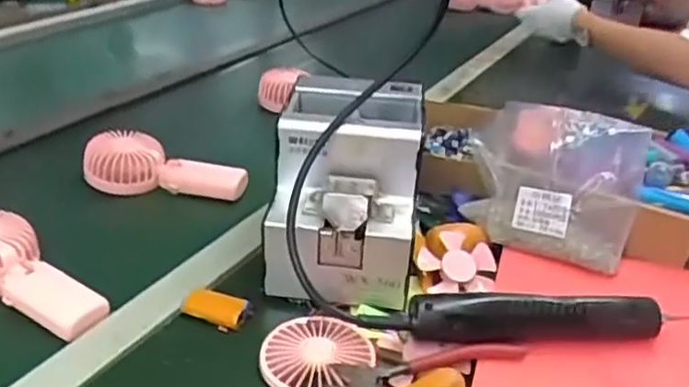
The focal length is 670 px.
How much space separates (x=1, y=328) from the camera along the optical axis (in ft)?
1.785

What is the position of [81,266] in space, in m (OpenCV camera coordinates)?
(-0.358, 0.100, 0.911)

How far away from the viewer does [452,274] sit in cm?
60.1

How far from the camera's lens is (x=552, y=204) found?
61.0cm

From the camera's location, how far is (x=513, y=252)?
0.629m

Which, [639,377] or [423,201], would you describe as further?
[423,201]

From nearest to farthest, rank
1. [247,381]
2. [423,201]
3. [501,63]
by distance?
[247,381]
[423,201]
[501,63]

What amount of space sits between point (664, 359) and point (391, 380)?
0.211 metres

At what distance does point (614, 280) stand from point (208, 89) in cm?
58.9

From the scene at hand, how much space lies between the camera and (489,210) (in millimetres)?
660

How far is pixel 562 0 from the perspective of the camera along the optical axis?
1164mm

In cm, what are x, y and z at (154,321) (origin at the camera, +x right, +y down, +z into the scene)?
(-15.5, 10.4, 54.5)

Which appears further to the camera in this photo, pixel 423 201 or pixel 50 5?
pixel 50 5

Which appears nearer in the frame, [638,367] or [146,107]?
[638,367]

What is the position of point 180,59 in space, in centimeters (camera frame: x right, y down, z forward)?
(-36.9, -30.1, 149.9)

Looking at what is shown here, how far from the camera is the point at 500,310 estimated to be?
51.3 cm

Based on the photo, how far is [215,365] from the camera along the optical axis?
0.516 m

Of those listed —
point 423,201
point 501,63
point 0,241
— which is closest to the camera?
point 0,241

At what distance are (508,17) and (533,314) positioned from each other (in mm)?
821

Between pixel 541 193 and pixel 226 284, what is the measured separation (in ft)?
0.970

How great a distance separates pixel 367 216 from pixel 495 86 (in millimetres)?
652

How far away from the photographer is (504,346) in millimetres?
514

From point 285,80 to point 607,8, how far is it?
0.698 meters
